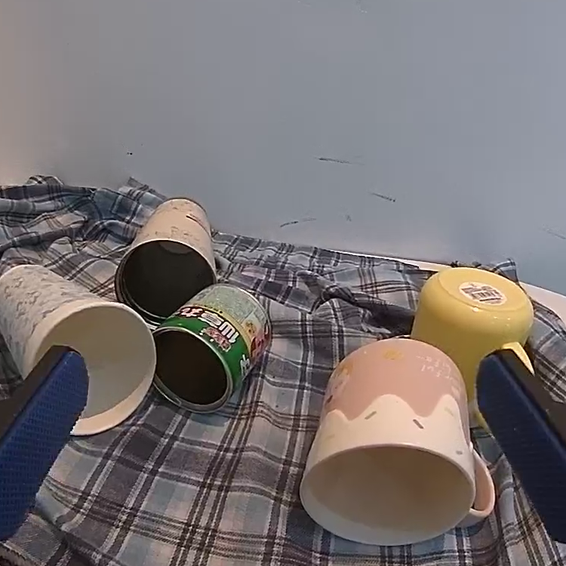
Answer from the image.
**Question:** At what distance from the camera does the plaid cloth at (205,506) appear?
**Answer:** 21.3 centimetres

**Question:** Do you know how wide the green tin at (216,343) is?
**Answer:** 6.2 centimetres

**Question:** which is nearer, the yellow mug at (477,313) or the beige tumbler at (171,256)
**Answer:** The yellow mug

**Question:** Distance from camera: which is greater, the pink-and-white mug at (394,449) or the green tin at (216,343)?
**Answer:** The green tin

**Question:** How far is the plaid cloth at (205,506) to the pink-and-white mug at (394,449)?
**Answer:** 11.4 centimetres

